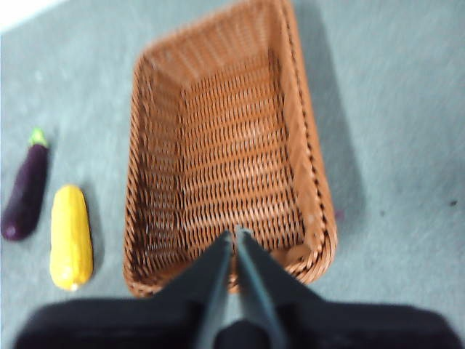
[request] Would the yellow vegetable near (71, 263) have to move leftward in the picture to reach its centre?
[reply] no
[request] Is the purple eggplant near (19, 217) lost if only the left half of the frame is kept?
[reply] no
